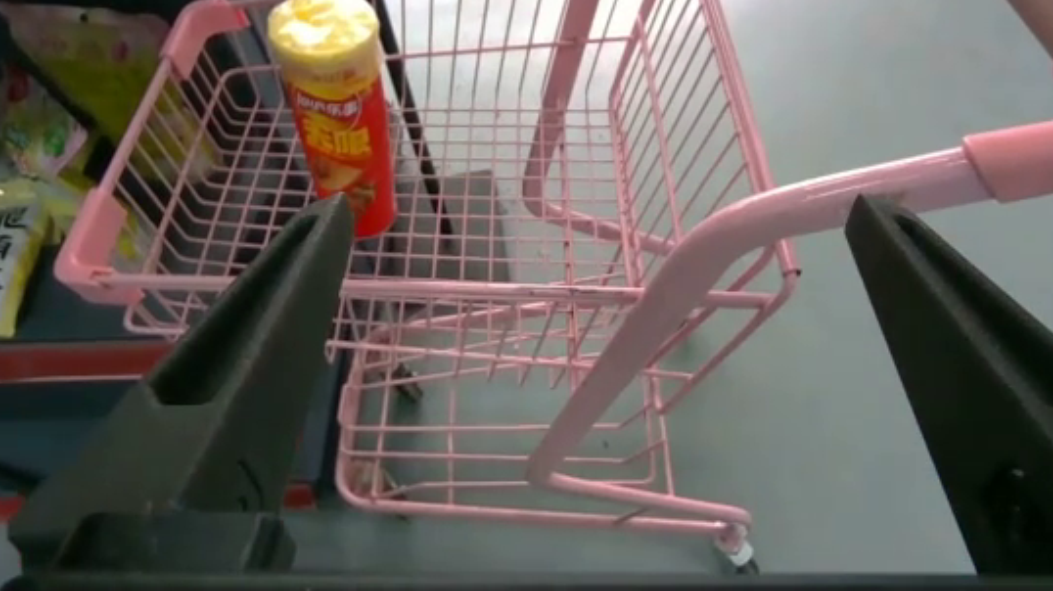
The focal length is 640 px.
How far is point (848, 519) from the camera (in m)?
0.972
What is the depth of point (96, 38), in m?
0.610
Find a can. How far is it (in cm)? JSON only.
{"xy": [321, 24], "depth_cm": 41.3}
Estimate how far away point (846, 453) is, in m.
1.028
